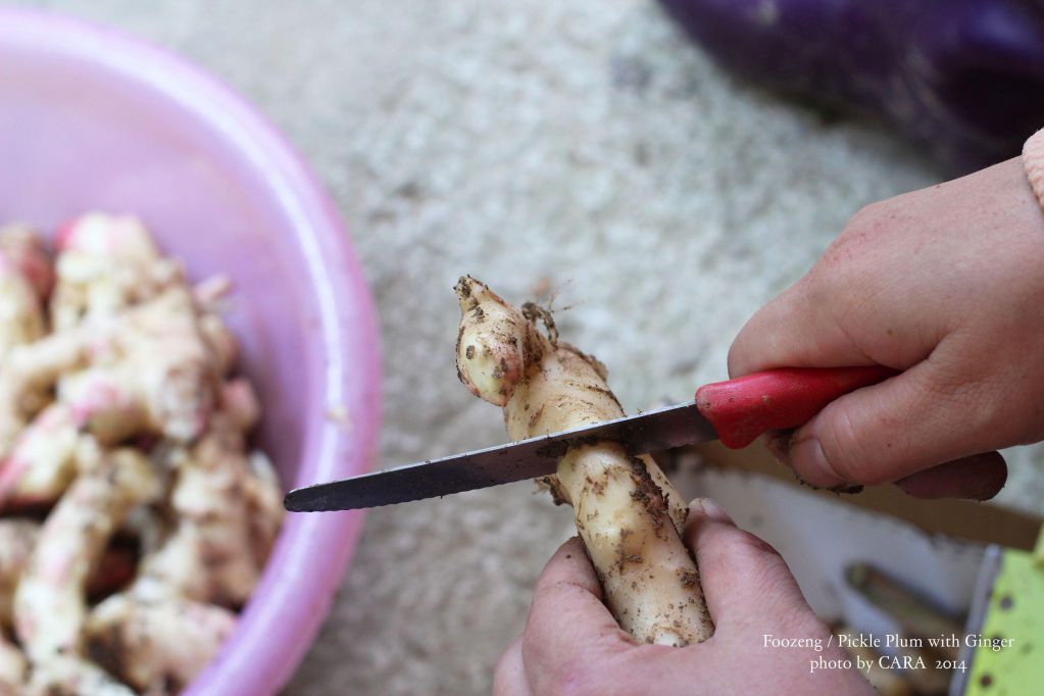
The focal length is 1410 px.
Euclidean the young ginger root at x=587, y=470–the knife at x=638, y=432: 1.7 cm.
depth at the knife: 38.1 cm.
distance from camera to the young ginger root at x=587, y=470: 38.2 cm.
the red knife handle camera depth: 36.6 cm.
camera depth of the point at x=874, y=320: 34.9 cm.
